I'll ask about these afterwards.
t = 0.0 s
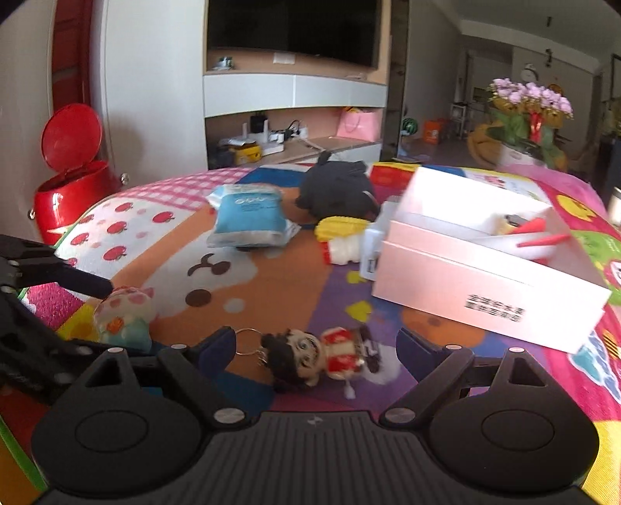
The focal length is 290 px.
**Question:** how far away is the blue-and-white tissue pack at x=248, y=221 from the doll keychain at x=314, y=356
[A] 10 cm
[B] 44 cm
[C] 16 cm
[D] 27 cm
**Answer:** C

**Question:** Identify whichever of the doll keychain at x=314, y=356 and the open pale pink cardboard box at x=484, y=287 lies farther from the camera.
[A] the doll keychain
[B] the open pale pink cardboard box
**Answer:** B

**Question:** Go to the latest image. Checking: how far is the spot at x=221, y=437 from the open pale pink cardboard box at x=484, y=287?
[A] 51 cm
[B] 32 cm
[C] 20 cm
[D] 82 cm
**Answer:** C

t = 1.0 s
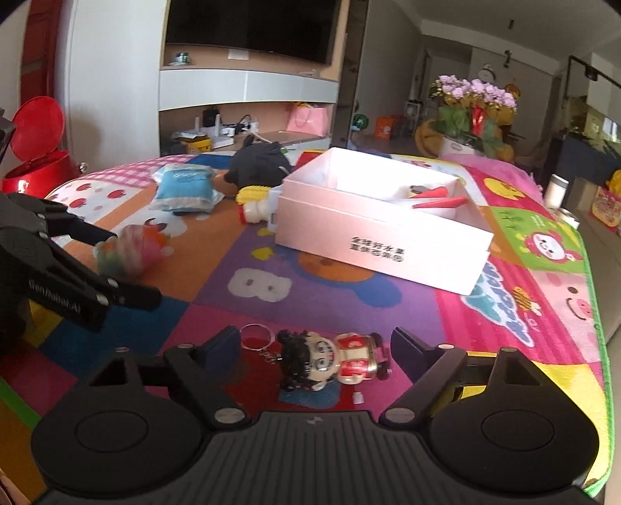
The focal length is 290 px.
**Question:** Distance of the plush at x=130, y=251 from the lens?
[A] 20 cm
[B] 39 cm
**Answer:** A

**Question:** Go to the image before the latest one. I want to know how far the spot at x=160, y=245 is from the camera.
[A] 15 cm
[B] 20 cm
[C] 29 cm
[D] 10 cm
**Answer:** C

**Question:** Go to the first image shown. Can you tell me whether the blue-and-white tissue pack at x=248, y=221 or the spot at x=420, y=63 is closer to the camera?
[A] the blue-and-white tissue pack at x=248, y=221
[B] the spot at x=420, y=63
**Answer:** A

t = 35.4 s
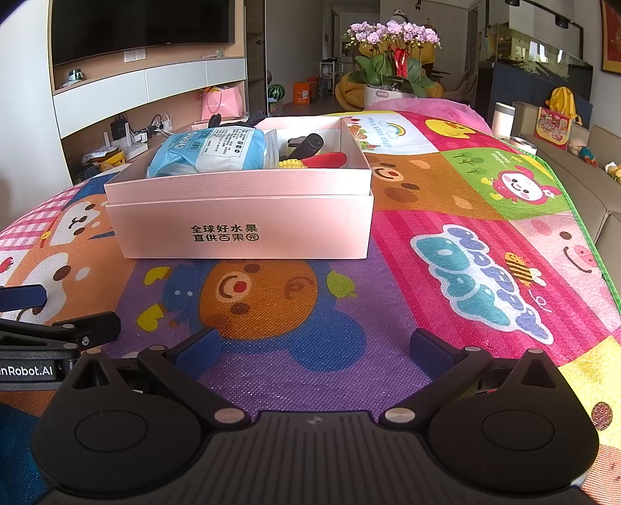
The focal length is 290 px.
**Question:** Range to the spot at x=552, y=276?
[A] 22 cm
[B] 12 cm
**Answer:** A

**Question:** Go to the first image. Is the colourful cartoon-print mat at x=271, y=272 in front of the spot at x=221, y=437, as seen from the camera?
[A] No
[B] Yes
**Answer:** A

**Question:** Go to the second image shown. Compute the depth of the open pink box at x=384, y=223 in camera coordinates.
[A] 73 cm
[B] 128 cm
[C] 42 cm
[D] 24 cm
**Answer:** D

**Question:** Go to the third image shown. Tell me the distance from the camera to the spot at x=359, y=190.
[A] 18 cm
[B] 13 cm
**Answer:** A

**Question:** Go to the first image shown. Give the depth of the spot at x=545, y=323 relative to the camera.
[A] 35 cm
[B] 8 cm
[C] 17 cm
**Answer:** C

